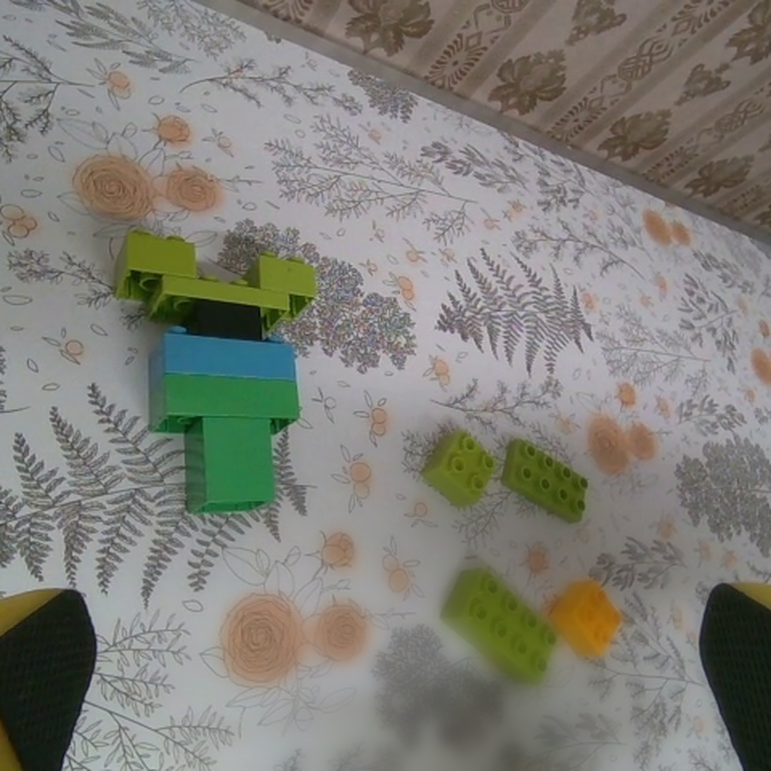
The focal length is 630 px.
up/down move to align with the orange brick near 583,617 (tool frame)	212 mm down
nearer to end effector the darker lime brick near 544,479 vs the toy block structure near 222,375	The toy block structure
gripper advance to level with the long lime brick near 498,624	174 mm
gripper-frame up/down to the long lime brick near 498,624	187 mm down
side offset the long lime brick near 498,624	59 mm right
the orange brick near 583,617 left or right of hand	Right
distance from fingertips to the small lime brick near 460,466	267 mm
